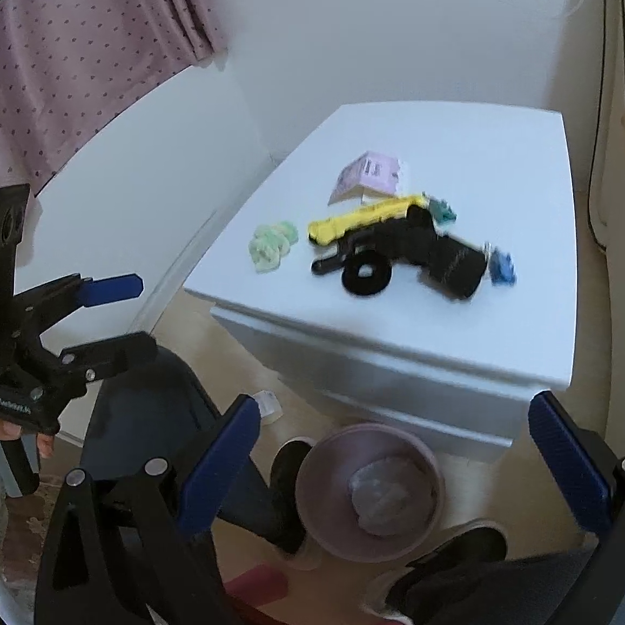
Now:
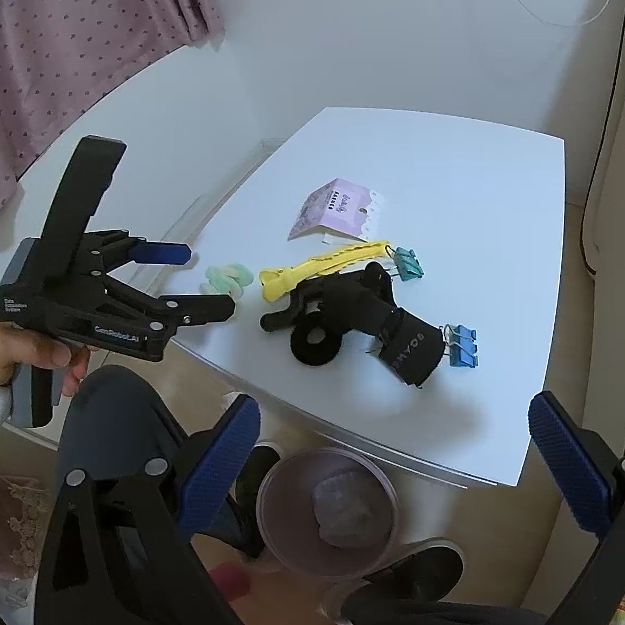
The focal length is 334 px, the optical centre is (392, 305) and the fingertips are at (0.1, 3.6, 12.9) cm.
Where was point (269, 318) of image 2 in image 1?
[320, 263]
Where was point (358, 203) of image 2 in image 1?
[389, 169]
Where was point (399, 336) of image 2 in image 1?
[445, 254]
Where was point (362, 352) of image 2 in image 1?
[411, 282]
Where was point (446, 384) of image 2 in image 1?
[490, 299]
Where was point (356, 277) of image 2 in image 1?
[398, 219]
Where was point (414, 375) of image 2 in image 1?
[462, 285]
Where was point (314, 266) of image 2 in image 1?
[358, 215]
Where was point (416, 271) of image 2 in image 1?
[450, 215]
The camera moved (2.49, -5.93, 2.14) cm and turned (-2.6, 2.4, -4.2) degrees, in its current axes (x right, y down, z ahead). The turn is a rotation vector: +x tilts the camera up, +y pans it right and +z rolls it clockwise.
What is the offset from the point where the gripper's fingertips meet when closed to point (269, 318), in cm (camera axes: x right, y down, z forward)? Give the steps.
Same point in image 1: (320, 263)
Lens distortion: small
Without the rotation = (320, 263) rotated by (2.6, -2.4, 4.2) degrees = (309, 241)
Disparity in y = 241 − 318 = -77 px
Pixels from centre = 241 − 305 = -64 px
Depth = (focal length × move down − pixels from centre × move ahead) ÷ disparity = (334 × (-5.93) − (-64) × 2.14) ÷ (-77) = (-1980.62 − (-136.96)) ÷ (-77) = -1843.66 ÷ (-77) = 23.9 cm
Right of the camera ≈ -9.2 cm
Down from the camera ≈ 0.9 cm
From the fingertips = (right, down, depth) − fingertips = (-9.2, 0.9, 23.9) − (0.1, 3.6, 12.9) = (-9.3, -2.7, 11.0) cm
Would closing now pinch that exact spot? no
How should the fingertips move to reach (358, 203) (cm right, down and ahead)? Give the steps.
Same point in image 1: (389, 169)
Lens distortion: too large to triangulate
Depth ≈ 28.5 cm
Right of the camera ≈ -3.0 cm
Down from the camera ≈ -9.1 cm
From the fingertips = (right, down, depth) − fingertips = (-3.0, -9.1, 28.5) − (0.1, 3.6, 12.9) = (-3.1, -12.7, 15.6) cm
Would closing now pinch that exact spot? no
